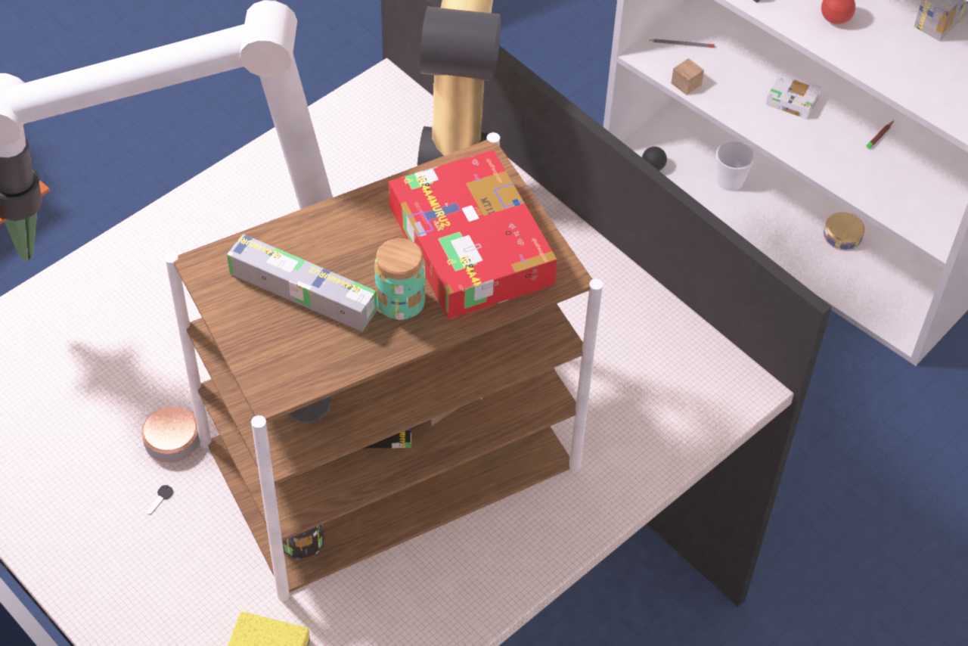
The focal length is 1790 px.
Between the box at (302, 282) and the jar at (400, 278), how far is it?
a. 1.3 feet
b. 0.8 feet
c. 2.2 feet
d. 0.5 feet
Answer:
d
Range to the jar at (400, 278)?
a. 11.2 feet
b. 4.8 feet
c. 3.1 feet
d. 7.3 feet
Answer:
d
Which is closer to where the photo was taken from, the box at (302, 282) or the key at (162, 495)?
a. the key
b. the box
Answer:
b
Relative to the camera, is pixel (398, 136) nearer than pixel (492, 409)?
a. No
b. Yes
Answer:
a
